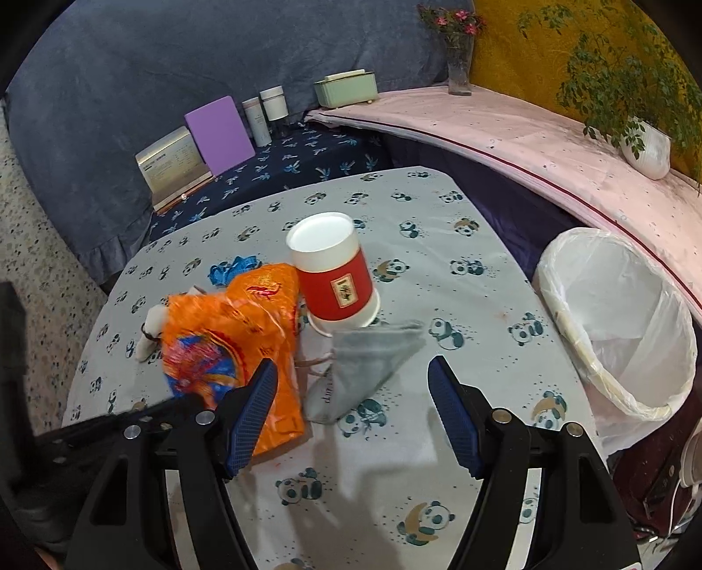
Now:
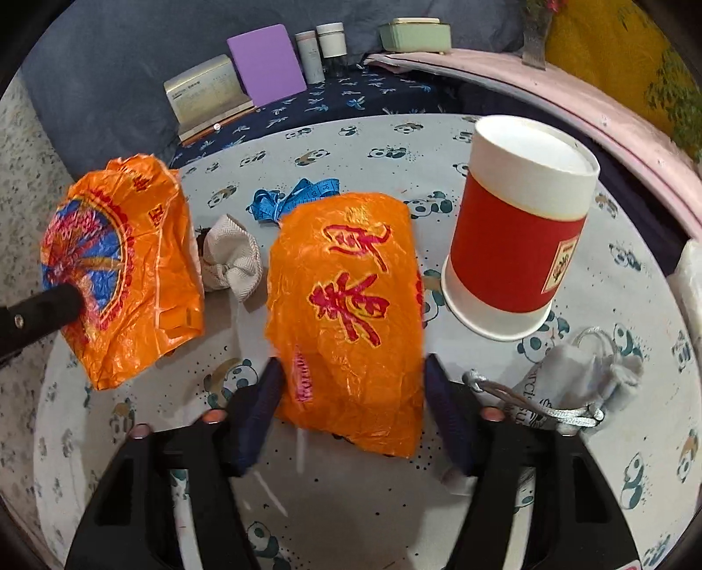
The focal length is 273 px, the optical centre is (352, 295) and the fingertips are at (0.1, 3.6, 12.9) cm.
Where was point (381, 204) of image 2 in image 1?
[279, 271]
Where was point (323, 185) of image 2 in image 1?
[247, 261]
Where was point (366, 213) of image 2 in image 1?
[268, 278]
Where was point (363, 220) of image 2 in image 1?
[267, 282]
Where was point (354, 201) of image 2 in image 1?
[264, 271]
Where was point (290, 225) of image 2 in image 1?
[230, 289]
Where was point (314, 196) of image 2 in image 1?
[243, 268]
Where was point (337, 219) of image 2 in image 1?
[253, 283]
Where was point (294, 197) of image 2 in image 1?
[233, 269]
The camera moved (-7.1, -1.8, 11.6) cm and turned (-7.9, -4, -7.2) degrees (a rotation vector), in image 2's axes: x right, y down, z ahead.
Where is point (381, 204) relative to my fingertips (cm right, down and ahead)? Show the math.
In image 1: (279, 271)
Lens distortion: too large to triangulate
Estimated depth ≈ 14.8 cm
Right of the camera ≈ 1.6 cm
Down from the camera ≈ -5.1 cm
From the fingertips = (right, down, depth) - fingertips = (1.6, -5.1, 14.8) - (0.1, 3.6, 12.9) = (1.5, -8.7, 1.9) cm
If I closed now, would that point be between the fingertips? no
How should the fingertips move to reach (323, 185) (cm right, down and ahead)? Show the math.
In image 1: (247, 261)
Lens distortion: too large to triangulate
Estimated depth ≈ 17.3 cm
Right of the camera ≈ -2.0 cm
Down from the camera ≈ -7.4 cm
From the fingertips = (right, down, depth) - fingertips = (-2.0, -7.4, 17.3) - (0.1, 3.6, 12.9) = (-2.1, -11.0, 4.4) cm
If I closed now, would that point be between the fingertips? no
